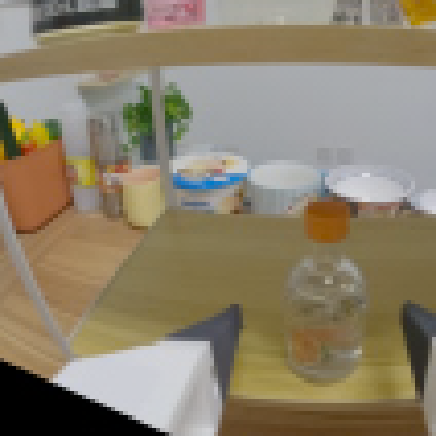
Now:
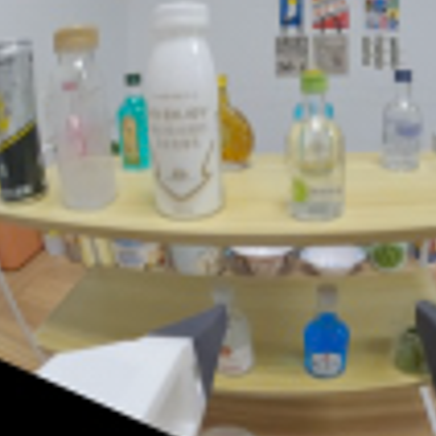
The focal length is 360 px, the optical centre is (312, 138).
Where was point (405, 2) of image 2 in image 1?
out of view
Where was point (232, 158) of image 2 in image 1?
out of view
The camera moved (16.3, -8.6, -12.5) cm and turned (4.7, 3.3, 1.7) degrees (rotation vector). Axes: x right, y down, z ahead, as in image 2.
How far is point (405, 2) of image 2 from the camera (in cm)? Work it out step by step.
Match in image 1: out of view, so can't triangulate
Estimated depth ≈ 194.7 cm
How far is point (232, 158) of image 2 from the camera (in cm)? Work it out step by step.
Match in image 1: out of view, so can't triangulate
Estimated depth ≈ 34.5 cm
